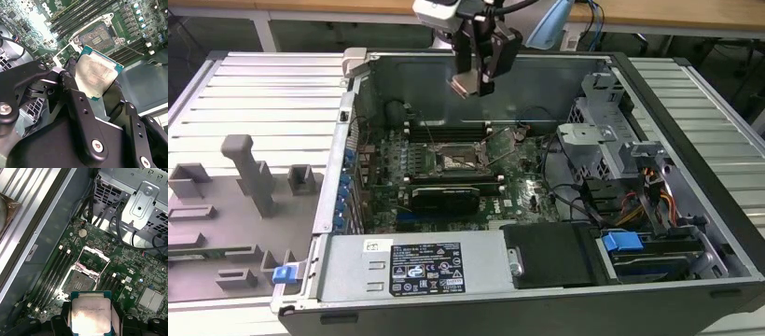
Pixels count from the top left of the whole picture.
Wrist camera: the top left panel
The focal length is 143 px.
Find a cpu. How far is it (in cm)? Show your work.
Position in the image: (97, 72)
Edge pixels: (76, 64), (111, 84)
Apparent size = √((111 − 76)² + (84 − 64)²) = 40 px
True size ≈ 4.3 cm
Distance = focal length × true size ÷ apparent size = 143 × 4.3 ÷ 40 = 15.4 cm
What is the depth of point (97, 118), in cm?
9.0
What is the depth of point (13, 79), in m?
0.078
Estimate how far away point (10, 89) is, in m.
0.071
